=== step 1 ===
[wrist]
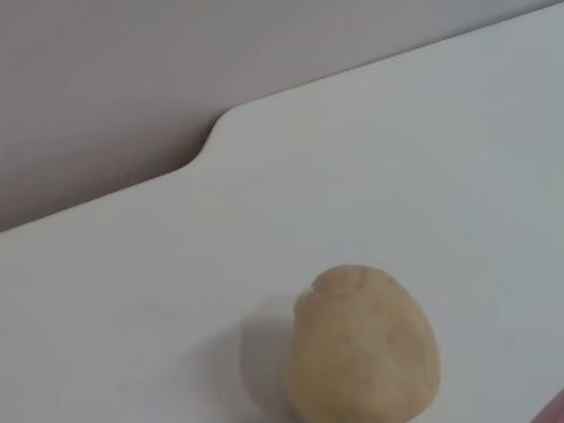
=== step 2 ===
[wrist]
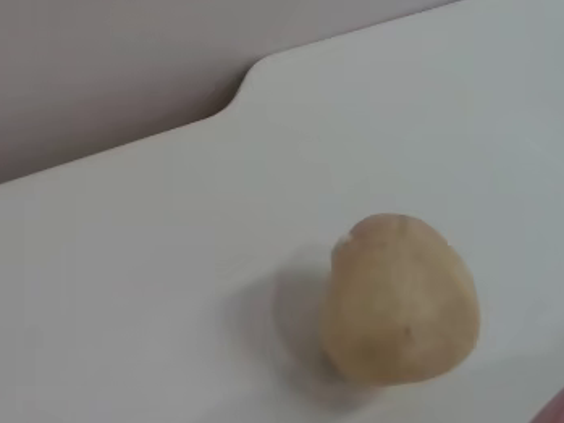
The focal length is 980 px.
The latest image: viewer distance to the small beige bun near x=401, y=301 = 34.0 cm
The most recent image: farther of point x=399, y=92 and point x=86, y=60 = point x=399, y=92
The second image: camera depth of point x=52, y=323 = 33.9 cm
